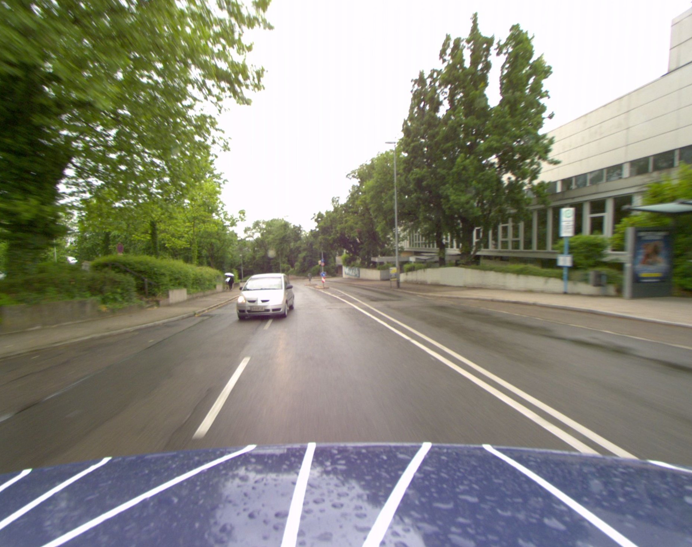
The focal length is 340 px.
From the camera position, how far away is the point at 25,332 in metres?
8.14

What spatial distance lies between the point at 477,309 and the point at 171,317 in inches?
457

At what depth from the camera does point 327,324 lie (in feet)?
34.0

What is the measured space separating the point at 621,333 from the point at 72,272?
16379 mm

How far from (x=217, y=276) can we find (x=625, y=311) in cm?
2686

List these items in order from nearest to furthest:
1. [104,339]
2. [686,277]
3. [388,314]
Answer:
[104,339] < [388,314] < [686,277]

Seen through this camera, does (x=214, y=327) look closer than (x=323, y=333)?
No

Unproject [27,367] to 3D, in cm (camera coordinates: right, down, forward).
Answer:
(-622, 184, 603)

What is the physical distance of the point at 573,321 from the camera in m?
10.1

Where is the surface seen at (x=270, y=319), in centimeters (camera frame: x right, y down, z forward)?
(-256, 153, 1111)

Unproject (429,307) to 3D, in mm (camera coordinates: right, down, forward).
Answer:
(3365, 1430, 14769)

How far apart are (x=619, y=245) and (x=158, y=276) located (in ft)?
66.1

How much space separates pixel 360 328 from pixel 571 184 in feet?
103

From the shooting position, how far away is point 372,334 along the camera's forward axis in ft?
28.7

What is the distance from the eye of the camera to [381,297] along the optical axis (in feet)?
64.7

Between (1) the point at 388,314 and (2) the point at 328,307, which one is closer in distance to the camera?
(1) the point at 388,314

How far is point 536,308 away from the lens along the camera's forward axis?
1264 cm

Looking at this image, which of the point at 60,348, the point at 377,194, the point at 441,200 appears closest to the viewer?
the point at 60,348

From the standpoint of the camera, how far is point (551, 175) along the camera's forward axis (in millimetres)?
30934

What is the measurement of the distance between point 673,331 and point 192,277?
66.6ft

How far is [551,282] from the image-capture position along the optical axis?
16.0m

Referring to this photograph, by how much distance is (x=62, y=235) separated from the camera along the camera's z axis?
9.15 m
